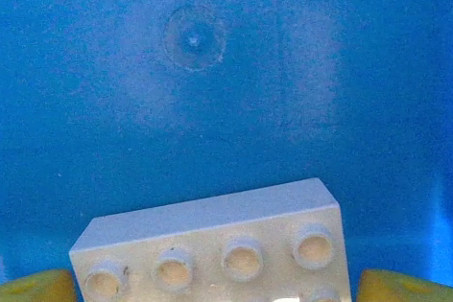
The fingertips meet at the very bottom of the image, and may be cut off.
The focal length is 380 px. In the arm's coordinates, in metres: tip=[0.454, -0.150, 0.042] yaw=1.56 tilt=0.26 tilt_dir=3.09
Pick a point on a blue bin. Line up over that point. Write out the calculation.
Blue bin: at (355, 62)
Where the gripper would land: (215, 290)
Error right in the picture ≈ 0.034 m
Error up in the picture ≈ 0.055 m
Picture right, in the arm's axes = (cos(yaw), sin(yaw)) = (cos(1.56), sin(1.56)) = (0.011, 1.000)
Picture up, in the arm's axes = (-sin(yaw), cos(yaw)) = (-1.000, 0.011)
Move = error right × picture right + error up × picture up = 0.034 × (0.011, 1.000) + 0.055 × (-1.000, 0.011) = (-0.055, 0.035) m
Goal = tip + move = (0.454, -0.150) + (-0.055, 0.035) = (0.399, -0.115) m
Distance to move = √((-0.055)² + 0.035²) = 0.065 m
Lined up to begin with (within 0.02 m)? 0.065 ≥ 0.02, so no
